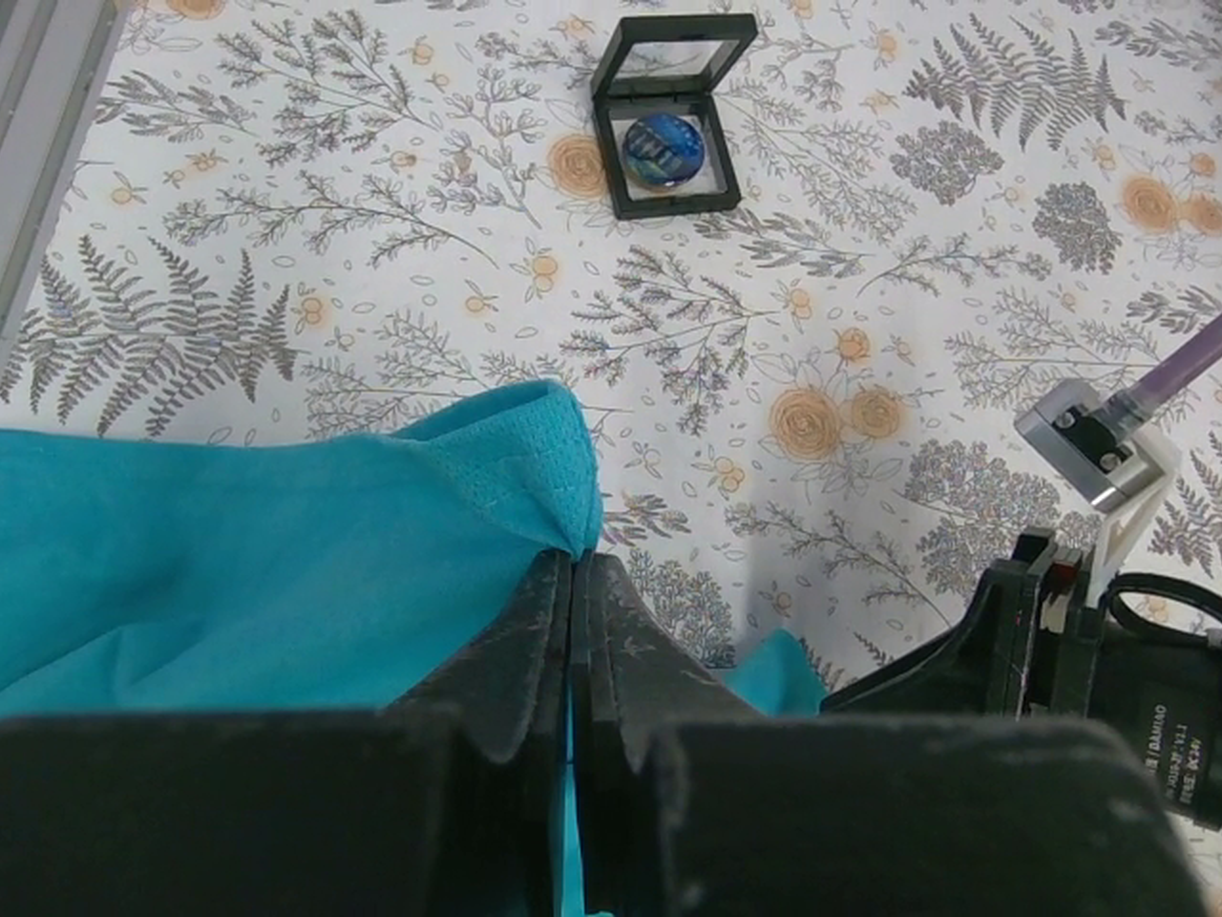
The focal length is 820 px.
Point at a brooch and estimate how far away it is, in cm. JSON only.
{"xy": [665, 138], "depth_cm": 43.7}
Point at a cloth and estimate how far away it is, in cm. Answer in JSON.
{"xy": [163, 574], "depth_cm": 33.8}
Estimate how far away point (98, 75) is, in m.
0.408
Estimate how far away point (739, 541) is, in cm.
40.1
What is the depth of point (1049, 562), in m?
0.267
